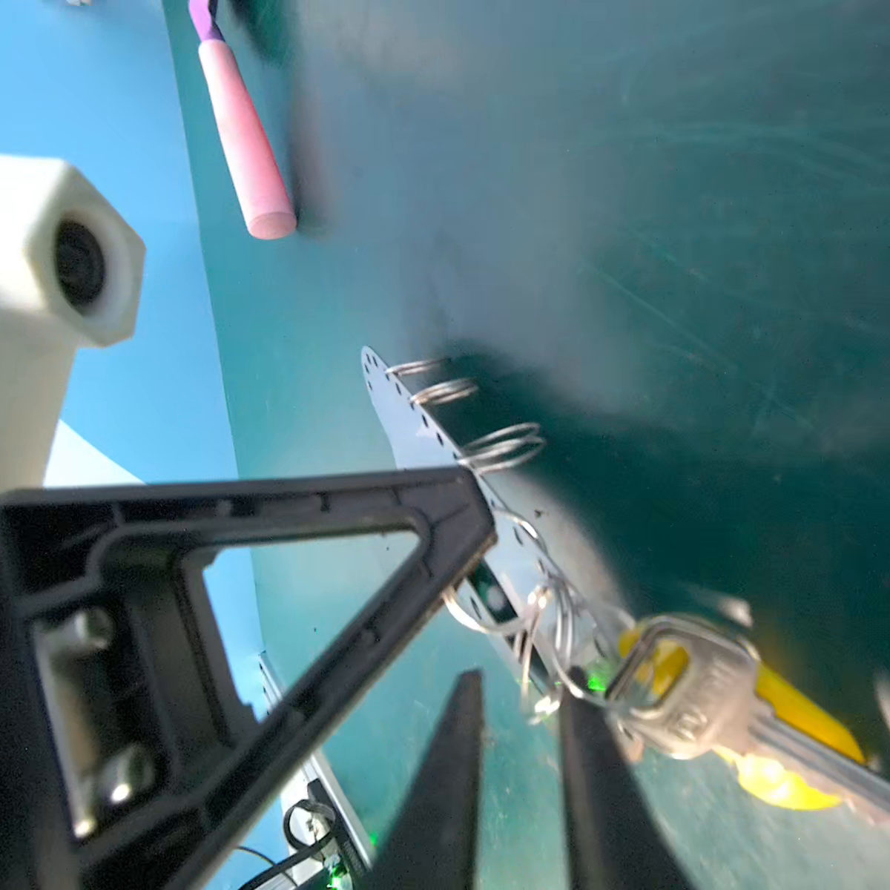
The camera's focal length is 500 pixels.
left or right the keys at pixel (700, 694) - Right
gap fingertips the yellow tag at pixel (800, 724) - 5.2 centimeters
